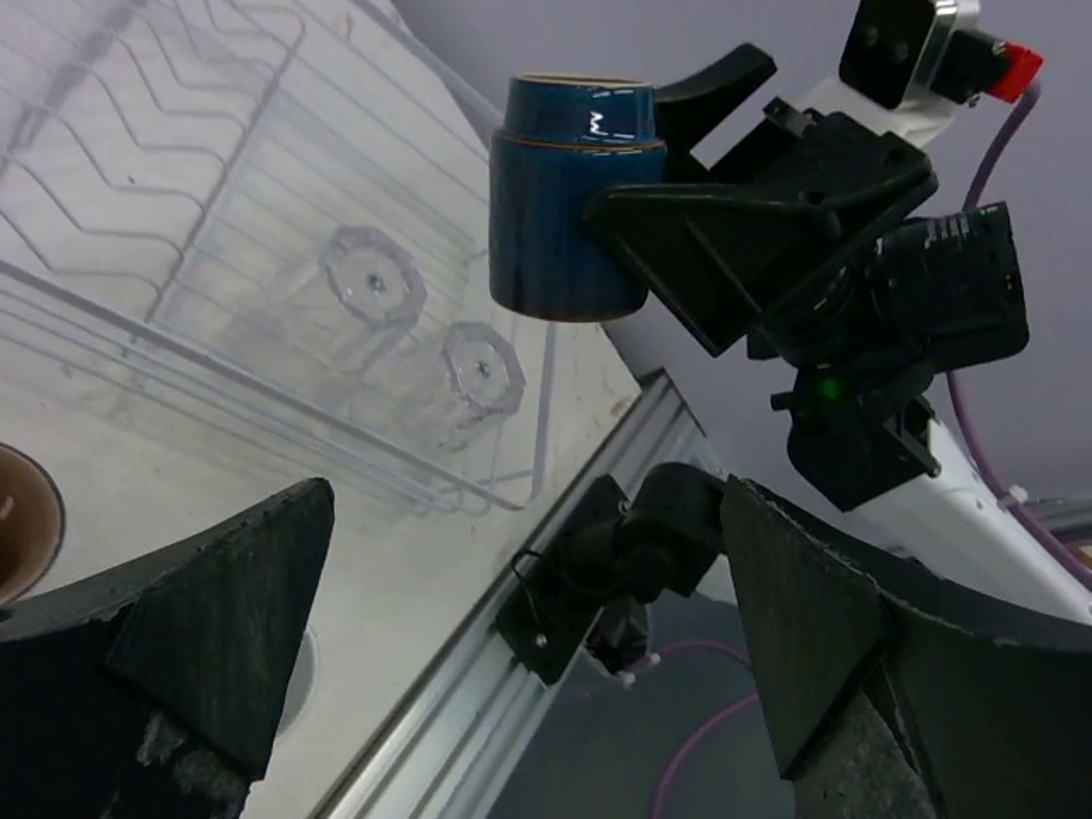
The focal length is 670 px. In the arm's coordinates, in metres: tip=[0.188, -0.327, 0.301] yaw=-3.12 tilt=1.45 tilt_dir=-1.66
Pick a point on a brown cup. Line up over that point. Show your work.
Brown cup: at (31, 507)
Spot straight below the gripper: (136, 692)
Gap right in the picture ~ -0.074 m
Gap up in the picture ~ 0.053 m
Picture right, in the arm's axes = (cos(yaw), sin(yaw)) = (cos(-3.12), sin(-3.12)) = (-1.000, -0.022)
Picture up, in the arm's axes = (-sin(yaw), cos(yaw)) = (0.022, -1.000)
Move = gap right * picture right + gap up * picture up = -0.074 * (-1.000, -0.022) + 0.053 * (0.022, -1.000) = (0.075, -0.051) m
New position = tip + move = (0.188, -0.327) + (0.075, -0.051) = (0.263, -0.378) m
Distance to move = sqrt(0.075**2 + (-0.051)**2) = 0.091 m
Lined up already (within 0.02 m)? 0.091 >= 0.02, so no
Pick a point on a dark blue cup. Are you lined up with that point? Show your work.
Dark blue cup: at (574, 137)
Spot straight below the gripper: (136, 692)
Gap right in the picture ~ 0.007 m
Gap up in the picture ~ 0.133 m
Picture right, in the arm's axes = (cos(yaw), sin(yaw)) = (cos(-3.12), sin(-3.12)) = (-1.000, -0.022)
Picture up, in the arm's axes = (-sin(yaw), cos(yaw)) = (0.022, -1.000)
Move = gap right * picture right + gap up * picture up = 0.007 * (-1.000, -0.022) + 0.133 * (0.022, -1.000) = (-0.004, -0.133) m
New position = tip + move = (0.188, -0.327) + (-0.004, -0.133) = (0.184, -0.460) m
Distance to move = sqrt((-0.004)**2 + (-0.133)**2) = 0.133 m
Lined up (within 0.02 m)? 0.133 >= 0.02, so no
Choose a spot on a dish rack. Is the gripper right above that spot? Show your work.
Dish rack: at (191, 144)
Spot straight below the gripper: (136, 692)
Gap right in the picture ~ -0.075 m (measured in the arm's xy plane; from this camera angle, the point appears right of the landing spot)
Gap up in the picture ~ 0.336 m
Picture right, in the arm's axes = (cos(yaw), sin(yaw)) = (cos(-3.12), sin(-3.12)) = (-1.000, -0.022)
Picture up, in the arm's axes = (-sin(yaw), cos(yaw)) = (0.022, -1.000)
Move = gap right * picture right + gap up * picture up = -0.075 * (-1.000, -0.022) + 0.336 * (0.022, -1.000) = (0.082, -0.334) m
New position = tip + move = (0.188, -0.327) + (0.082, -0.334) = (0.270, -0.661) m
Distance to move = sqrt(0.082**2 + (-0.334)**2) = 0.344 m
Lined up (within 0.02 m)? 0.344 >= 0.02, so no
